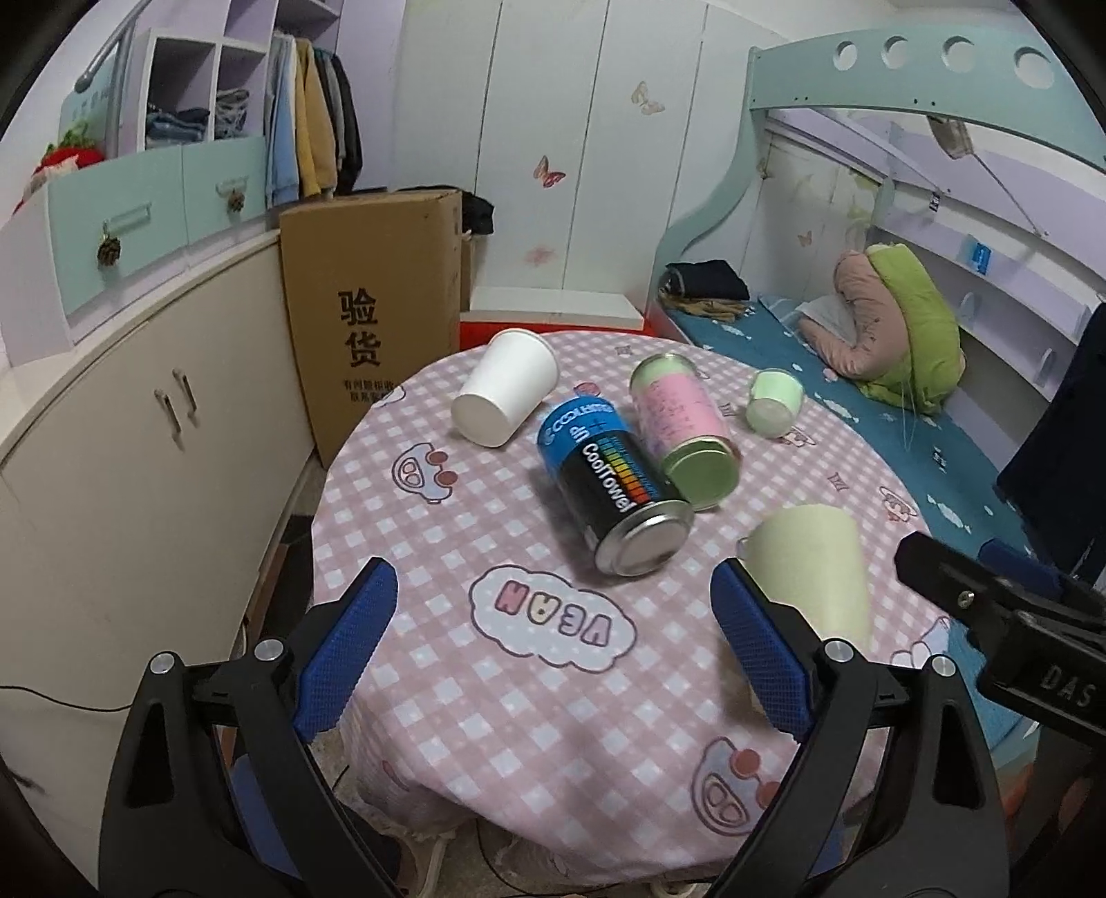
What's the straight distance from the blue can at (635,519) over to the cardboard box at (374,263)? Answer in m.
About 0.950 metres apart.
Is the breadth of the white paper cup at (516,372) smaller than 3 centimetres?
No.
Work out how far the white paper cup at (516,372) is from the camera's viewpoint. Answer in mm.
The depth is 335 millimetres.
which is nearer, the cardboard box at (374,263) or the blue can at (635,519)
Pretty sure it's the blue can.
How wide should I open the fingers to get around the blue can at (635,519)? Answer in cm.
Just about 5.6 centimetres.
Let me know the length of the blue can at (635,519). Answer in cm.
That's around 12.3 centimetres.
